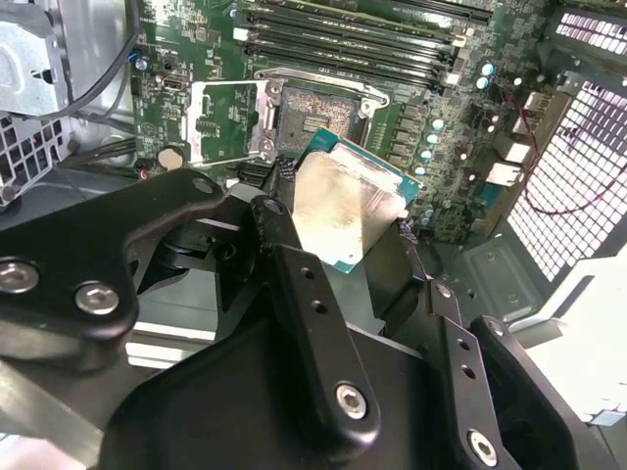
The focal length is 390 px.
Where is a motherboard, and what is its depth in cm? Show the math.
Pixel: (238, 80)
Endpoints: (136, 121), (511, 121)
Apparent size = 511 − 136 = 375 px
True size ≈ 29.3 cm
Distance = focal length × true size ÷ apparent size = 390 × 29.3 ÷ 375 = 30.5 cm
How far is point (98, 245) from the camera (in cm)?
7.0
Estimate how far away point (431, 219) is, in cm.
35.6
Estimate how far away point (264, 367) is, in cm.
7.0
